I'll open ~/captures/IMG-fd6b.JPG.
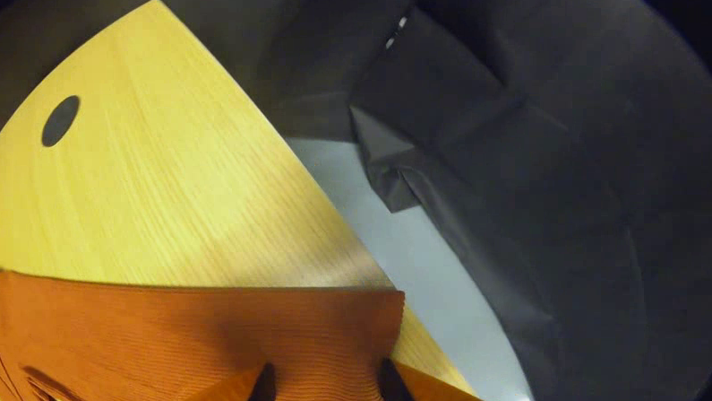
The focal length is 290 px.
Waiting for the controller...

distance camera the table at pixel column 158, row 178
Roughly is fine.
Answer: The camera is separated from the table at pixel column 158, row 178 by 15 cm.
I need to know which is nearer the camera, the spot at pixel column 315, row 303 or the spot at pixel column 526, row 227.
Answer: Of the spot at pixel column 315, row 303 and the spot at pixel column 526, row 227, nearest the camera position is the spot at pixel column 315, row 303.
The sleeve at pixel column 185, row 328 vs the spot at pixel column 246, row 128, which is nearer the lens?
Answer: Comparing the sleeve at pixel column 185, row 328 and the spot at pixel column 246, row 128, the smaller distance from the camera belongs to the sleeve at pixel column 185, row 328.
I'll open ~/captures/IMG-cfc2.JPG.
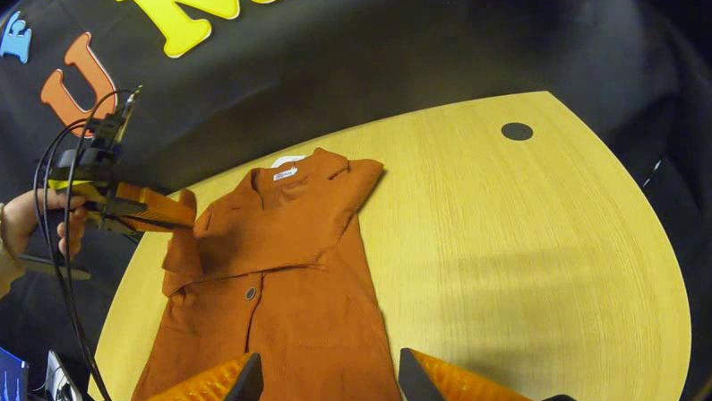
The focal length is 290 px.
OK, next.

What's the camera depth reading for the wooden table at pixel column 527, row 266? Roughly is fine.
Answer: The wooden table at pixel column 527, row 266 is at a depth of 26 cm.
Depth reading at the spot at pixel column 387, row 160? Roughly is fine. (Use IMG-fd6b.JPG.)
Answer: From where the picture was taken, the spot at pixel column 387, row 160 is about 80 cm away.
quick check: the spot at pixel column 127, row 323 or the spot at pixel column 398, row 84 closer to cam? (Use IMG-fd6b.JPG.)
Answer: Comparing the spot at pixel column 127, row 323 and the spot at pixel column 398, row 84, the smaller distance from the camera belongs to the spot at pixel column 127, row 323.
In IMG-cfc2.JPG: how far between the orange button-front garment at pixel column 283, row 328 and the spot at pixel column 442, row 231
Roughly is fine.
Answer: From the orange button-front garment at pixel column 283, row 328 to the spot at pixel column 442, row 231 it is 24 cm.
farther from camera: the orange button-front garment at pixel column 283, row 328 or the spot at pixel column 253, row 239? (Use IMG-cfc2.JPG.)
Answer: Between the orange button-front garment at pixel column 283, row 328 and the spot at pixel column 253, row 239, the greater distance from the camera belongs to the spot at pixel column 253, row 239.
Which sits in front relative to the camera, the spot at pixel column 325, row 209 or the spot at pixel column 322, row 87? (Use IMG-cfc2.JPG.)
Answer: When the spot at pixel column 325, row 209 and the spot at pixel column 322, row 87 are compared by distance to the camera, the closer is the spot at pixel column 325, row 209.
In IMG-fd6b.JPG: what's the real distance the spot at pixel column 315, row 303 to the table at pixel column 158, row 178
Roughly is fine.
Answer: The actual distance between the spot at pixel column 315, row 303 and the table at pixel column 158, row 178 is close to 13 cm.
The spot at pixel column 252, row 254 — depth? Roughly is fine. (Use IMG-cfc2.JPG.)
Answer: The camera sees the spot at pixel column 252, row 254 at a depth of 43 cm.
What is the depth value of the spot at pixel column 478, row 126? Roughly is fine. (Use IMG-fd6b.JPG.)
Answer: The distance between the camera and the spot at pixel column 478, row 126 comes out to 52 cm.
